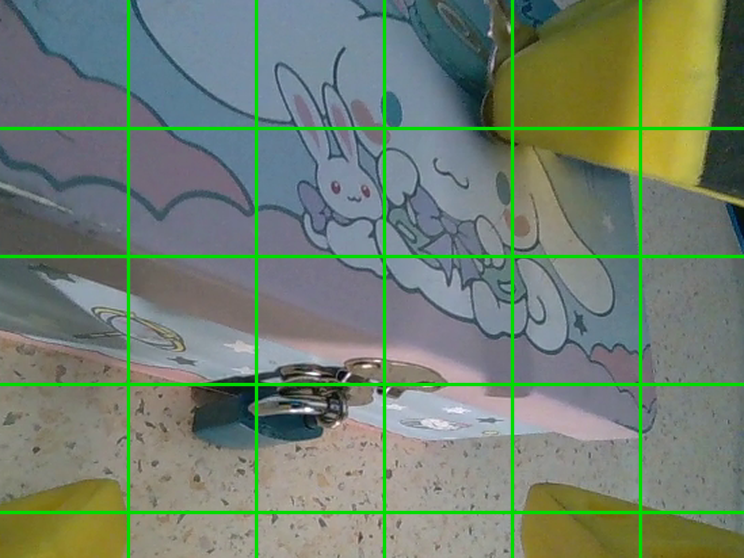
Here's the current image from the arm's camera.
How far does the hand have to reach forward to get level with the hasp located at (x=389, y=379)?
0.016 metres
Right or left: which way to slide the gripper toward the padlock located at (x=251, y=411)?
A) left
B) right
A
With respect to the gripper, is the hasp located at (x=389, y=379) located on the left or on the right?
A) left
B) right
B
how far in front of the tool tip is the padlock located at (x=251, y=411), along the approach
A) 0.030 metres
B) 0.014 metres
A
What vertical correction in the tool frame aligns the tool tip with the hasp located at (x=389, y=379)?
0.017 metres up
